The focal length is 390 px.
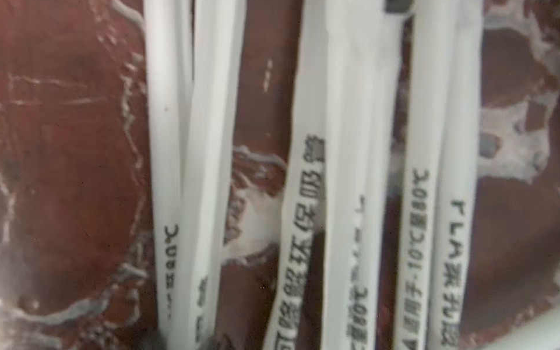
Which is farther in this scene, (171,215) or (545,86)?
(545,86)

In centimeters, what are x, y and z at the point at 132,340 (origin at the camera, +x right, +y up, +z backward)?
(-3.7, -3.8, -9.6)

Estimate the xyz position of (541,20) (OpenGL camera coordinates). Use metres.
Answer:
(0.069, 0.041, -0.125)

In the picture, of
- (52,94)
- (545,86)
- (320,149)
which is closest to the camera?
(52,94)

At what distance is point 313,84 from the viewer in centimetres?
9.9

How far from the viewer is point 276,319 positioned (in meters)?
0.107

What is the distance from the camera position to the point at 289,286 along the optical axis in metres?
0.107

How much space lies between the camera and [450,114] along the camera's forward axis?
11.4cm

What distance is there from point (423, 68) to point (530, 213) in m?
0.056

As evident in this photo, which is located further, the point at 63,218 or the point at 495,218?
the point at 495,218

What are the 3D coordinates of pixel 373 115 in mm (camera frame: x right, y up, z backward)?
(22, 14, -104)

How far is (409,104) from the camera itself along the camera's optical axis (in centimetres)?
11.0

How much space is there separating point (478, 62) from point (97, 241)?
0.106m

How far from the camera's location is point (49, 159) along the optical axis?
3.11 inches

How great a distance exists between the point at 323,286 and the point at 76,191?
67 mm

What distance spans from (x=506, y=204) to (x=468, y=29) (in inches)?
1.93

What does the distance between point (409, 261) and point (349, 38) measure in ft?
0.190

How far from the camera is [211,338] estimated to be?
0.094 m

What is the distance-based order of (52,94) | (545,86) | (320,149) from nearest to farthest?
(52,94) → (320,149) → (545,86)

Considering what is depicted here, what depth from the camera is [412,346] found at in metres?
0.123

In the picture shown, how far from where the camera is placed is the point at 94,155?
83mm

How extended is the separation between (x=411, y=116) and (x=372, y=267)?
0.037 metres

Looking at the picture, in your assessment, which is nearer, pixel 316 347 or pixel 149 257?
pixel 149 257
